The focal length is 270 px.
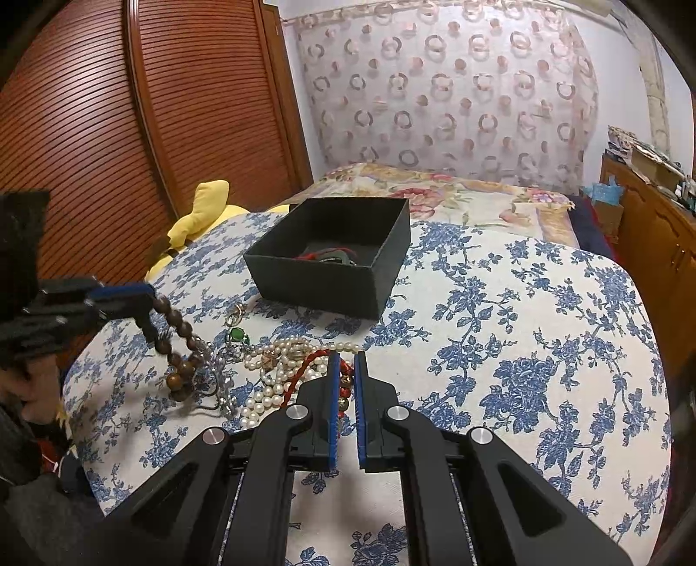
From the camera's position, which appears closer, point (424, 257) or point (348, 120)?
point (424, 257)

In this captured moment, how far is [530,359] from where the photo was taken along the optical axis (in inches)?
6.46

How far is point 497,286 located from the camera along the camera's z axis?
0.227 m

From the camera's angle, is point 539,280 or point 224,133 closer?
point 539,280

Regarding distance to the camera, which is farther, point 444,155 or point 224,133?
point 444,155

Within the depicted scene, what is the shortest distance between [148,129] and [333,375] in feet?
3.281

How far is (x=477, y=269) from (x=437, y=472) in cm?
23.7

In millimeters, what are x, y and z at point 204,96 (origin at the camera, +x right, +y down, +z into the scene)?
(-556, -775, 727)

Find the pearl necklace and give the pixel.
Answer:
(279, 370)

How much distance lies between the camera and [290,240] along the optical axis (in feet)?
0.978

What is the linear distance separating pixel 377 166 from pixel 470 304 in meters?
1.352

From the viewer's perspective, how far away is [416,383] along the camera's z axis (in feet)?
0.570

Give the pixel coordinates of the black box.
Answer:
[335,257]

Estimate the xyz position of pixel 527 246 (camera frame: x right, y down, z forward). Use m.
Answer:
(0.213, -0.056, 0.261)

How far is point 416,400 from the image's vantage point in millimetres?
164

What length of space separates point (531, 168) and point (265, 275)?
2094 millimetres

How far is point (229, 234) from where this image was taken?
430 mm

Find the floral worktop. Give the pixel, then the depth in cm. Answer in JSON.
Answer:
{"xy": [500, 314], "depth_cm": 20.3}

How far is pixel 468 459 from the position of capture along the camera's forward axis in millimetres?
61

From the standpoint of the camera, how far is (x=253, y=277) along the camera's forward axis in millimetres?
251
